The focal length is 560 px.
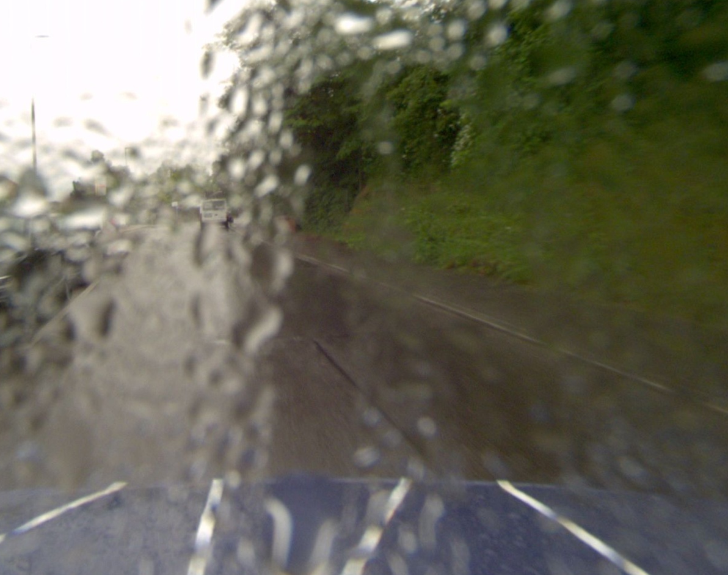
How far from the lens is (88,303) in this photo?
8.83 m

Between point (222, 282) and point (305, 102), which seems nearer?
point (222, 282)

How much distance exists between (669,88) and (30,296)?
27.1ft

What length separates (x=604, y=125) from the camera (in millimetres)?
8381

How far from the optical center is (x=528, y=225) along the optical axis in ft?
31.4

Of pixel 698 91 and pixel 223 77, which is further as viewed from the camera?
pixel 223 77

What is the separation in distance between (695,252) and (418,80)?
805 centimetres

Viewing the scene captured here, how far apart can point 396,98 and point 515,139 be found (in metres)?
3.28

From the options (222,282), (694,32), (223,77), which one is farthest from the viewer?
(223,77)

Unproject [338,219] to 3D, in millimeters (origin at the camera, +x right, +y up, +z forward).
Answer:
(-1040, 2439, 20283)

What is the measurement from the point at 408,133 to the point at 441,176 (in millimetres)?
1362

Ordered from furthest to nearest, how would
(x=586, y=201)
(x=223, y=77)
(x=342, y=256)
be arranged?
(x=223, y=77) → (x=342, y=256) → (x=586, y=201)

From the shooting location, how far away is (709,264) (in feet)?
22.0

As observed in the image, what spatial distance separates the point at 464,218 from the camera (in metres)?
11.7

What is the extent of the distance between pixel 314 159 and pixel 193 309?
15.5 m

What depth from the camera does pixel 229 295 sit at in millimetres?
9836

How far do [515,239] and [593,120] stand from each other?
6.61ft

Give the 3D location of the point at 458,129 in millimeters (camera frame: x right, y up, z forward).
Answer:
(1837, 3272, 12015)

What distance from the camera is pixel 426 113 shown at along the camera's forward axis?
41.9 feet

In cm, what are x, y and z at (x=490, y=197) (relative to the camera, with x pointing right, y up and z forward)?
(216, 170, 1106)

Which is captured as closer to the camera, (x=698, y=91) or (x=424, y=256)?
(x=698, y=91)

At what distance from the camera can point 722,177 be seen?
22.6ft

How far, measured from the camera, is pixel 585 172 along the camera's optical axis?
8691mm
